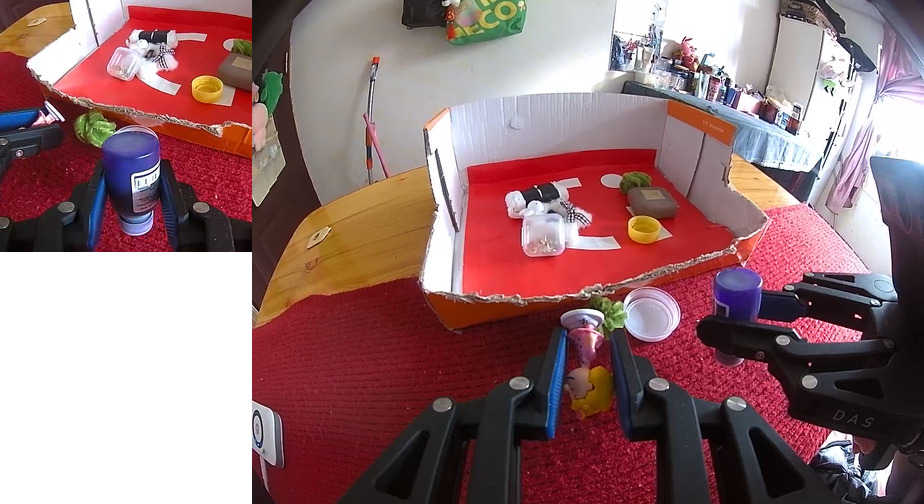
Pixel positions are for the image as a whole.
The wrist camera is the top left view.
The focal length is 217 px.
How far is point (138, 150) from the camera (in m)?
0.094
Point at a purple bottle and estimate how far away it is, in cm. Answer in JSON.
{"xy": [131, 167], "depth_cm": 9.1}
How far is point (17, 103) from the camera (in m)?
0.251
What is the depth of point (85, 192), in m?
0.090
